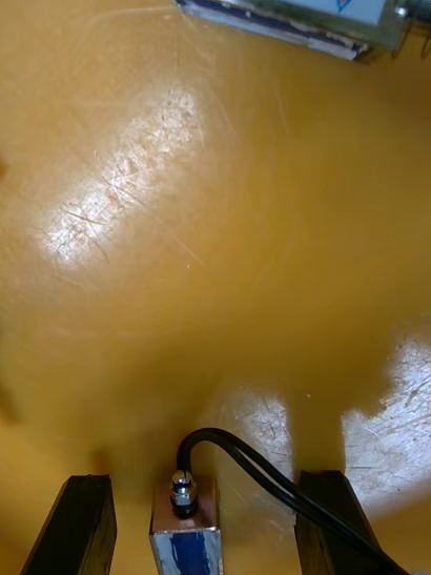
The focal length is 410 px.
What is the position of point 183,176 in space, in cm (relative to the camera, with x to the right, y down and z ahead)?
(-0.6, -2.0, 7.3)

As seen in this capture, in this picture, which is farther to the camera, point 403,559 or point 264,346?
point 403,559

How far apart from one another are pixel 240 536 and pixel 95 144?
0.339 ft

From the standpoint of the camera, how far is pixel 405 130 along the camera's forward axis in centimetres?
6.6

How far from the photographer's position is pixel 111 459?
0.103 m

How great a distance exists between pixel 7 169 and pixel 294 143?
0.171 feet

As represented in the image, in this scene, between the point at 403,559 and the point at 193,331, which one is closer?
the point at 193,331

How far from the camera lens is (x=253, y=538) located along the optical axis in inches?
4.31

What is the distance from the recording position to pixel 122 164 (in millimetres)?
73

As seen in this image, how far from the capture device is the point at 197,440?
0.096m

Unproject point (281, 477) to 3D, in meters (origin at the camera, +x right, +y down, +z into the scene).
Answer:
(0.015, 0.044, 0.095)

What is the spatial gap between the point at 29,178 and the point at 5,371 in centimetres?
4.7

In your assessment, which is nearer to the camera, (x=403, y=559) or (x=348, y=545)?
(x=348, y=545)

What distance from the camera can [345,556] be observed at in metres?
0.076

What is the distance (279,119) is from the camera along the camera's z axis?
0.220 feet

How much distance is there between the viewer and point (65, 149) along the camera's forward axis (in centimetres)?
7.3

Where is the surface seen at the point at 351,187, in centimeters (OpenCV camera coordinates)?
(2.3, -1.7, 7.0)

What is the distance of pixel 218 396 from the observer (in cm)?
9.1

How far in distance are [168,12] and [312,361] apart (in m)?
0.067

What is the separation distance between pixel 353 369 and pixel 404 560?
6.2 centimetres

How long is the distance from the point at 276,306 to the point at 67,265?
42mm
